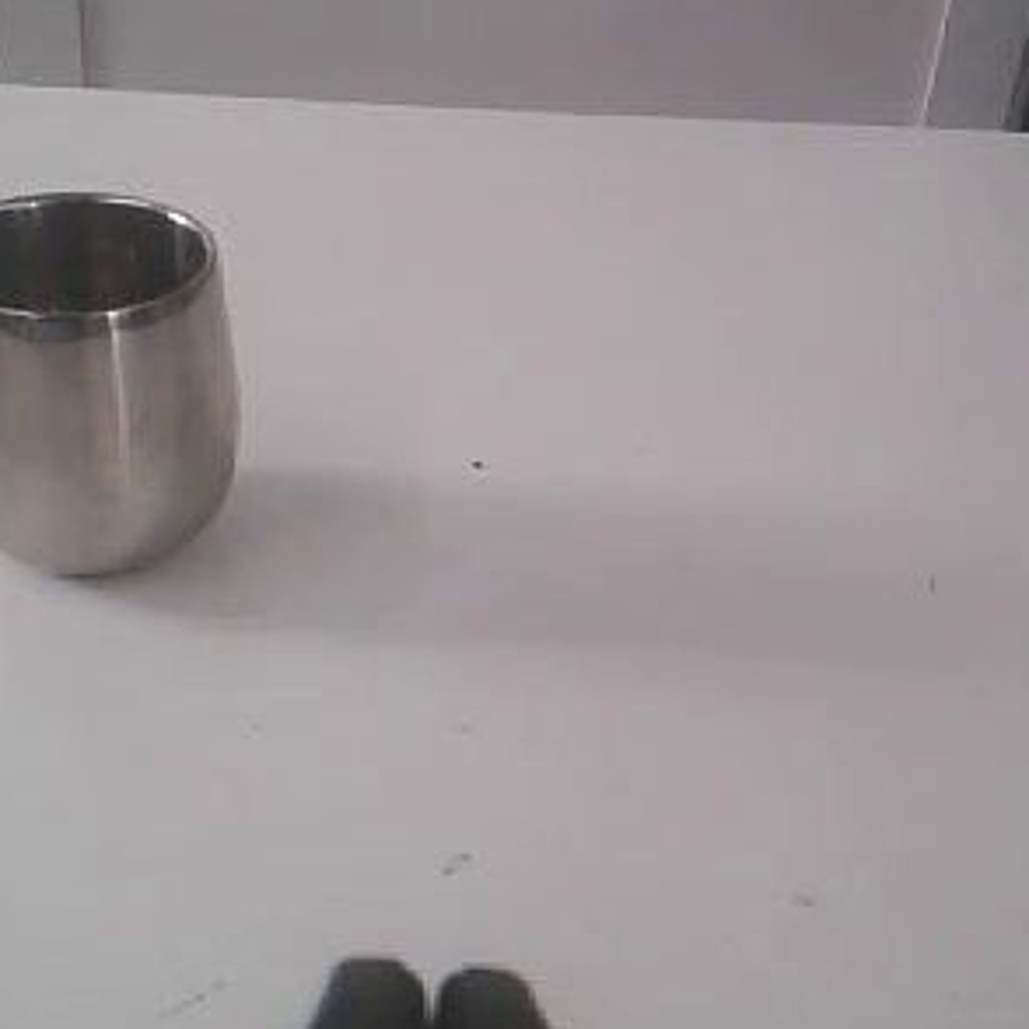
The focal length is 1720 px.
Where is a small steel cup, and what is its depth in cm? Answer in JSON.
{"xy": [64, 467], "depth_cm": 40.4}
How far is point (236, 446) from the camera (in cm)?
44.2
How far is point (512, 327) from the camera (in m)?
0.554
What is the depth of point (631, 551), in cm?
45.4
